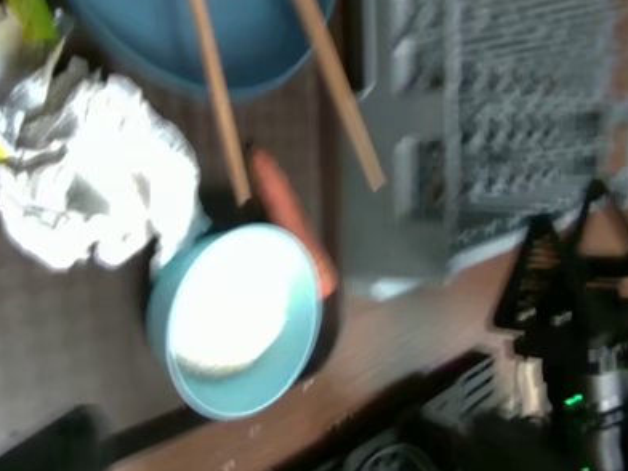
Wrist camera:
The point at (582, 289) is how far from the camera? 31.6 cm.
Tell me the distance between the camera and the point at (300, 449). 43.6 cm.
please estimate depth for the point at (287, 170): 39.4 cm.
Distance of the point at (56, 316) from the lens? 27.7 cm.
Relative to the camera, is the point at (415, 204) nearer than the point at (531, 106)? Yes.
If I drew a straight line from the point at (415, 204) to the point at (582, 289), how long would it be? 13.1 cm.
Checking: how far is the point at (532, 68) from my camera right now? 59.1 cm.
